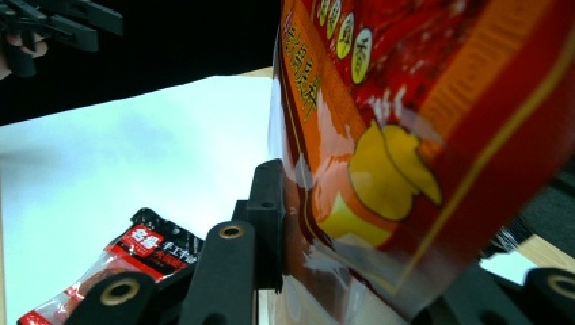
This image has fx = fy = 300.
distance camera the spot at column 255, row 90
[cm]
Around 64.3 cm.
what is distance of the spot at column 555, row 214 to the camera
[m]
Around 1.330 m.
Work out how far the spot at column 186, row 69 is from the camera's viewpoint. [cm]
Around 103.9 cm.
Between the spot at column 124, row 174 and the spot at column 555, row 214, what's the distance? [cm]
Around 172.7 cm.
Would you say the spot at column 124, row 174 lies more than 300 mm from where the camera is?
Yes.
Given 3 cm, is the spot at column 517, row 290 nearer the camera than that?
No.
